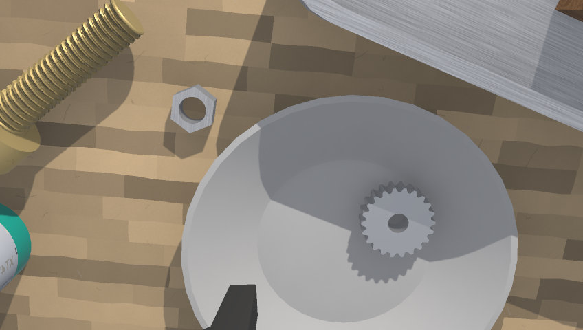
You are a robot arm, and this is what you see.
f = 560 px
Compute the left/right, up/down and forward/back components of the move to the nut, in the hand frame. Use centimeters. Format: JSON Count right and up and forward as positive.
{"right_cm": -9.2, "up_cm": 2.2, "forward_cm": 12.9}
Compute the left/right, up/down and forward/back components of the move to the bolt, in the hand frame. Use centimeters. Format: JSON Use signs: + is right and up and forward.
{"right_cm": -13.9, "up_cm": 4.3, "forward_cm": 10.9}
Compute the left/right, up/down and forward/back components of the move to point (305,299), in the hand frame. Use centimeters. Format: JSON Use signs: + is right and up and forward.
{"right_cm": -3.3, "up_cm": -7.7, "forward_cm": 13.4}
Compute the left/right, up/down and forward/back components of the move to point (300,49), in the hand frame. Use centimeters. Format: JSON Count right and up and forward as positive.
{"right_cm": -3.6, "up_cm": 5.2, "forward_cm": 13.8}
